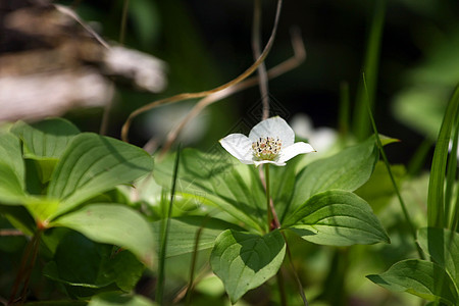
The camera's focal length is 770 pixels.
The estimated depth of the blade of grass at (391, 175) from the camera is 0.224 m.
The z-distance from the camera to the plant stem at (267, 197) is 0.219 m.
In the real scene, the tiny white floret at (266, 144) and the blade of grass at (391, 175) are separated by 0.038 m, point to point.
